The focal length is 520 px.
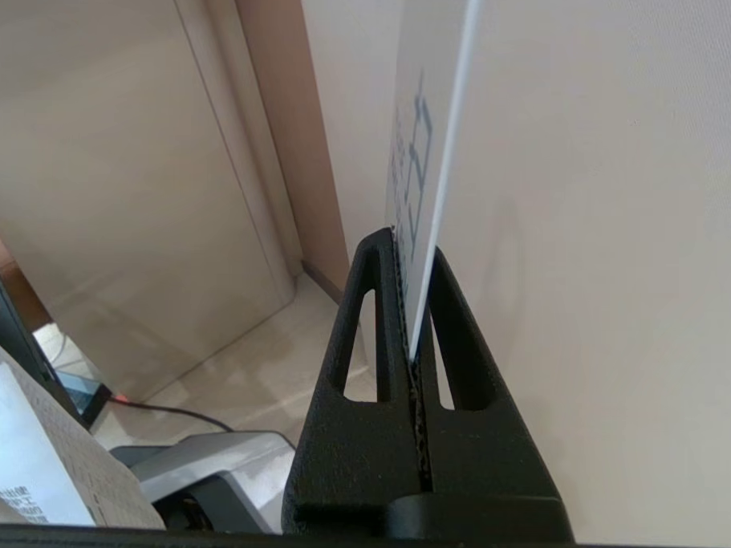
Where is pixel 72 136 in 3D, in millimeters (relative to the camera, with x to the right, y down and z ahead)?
(-420, -197, 722)

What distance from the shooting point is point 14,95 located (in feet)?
2.124

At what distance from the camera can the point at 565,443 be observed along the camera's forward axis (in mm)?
668

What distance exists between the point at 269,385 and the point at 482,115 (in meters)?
0.817

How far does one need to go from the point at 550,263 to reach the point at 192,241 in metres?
0.685

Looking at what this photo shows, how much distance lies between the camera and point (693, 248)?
0.361m

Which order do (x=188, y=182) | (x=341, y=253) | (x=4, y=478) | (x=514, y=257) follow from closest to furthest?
(x=4, y=478), (x=514, y=257), (x=188, y=182), (x=341, y=253)

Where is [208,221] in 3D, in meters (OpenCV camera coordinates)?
(-0.294, -0.097, 0.954)

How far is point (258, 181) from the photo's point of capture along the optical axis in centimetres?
100.0

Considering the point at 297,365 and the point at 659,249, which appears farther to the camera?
the point at 297,365

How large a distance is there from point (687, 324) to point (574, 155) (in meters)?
0.159

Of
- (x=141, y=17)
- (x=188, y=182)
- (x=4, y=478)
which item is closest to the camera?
(x=4, y=478)

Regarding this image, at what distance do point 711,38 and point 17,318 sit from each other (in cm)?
65.2

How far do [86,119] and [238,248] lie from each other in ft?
1.259

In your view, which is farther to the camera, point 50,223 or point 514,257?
point 50,223

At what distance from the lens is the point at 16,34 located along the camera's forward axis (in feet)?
2.031

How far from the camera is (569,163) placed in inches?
15.57

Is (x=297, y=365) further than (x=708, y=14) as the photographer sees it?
Yes

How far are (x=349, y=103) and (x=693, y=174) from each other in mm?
348

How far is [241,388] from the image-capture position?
109.6 centimetres

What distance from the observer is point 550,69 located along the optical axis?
36.0 centimetres

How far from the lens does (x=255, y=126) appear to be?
96.3 cm

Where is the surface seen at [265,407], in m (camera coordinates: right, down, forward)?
(-0.209, 0.276, 1.066)
